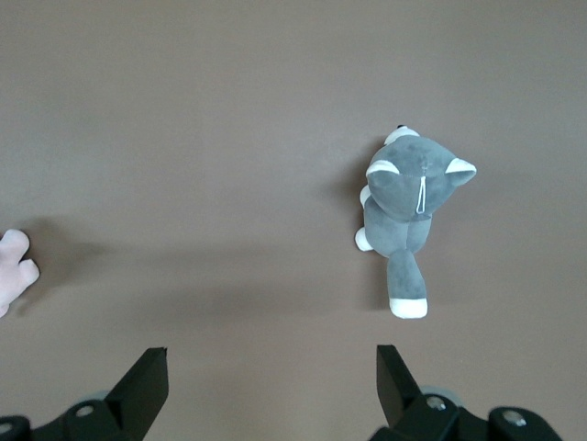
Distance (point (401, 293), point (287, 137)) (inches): 11.9
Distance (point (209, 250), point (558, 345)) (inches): 24.9
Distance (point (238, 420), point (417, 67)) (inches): 26.7
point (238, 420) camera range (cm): 62.9
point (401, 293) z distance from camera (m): 0.497
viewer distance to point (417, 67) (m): 0.577
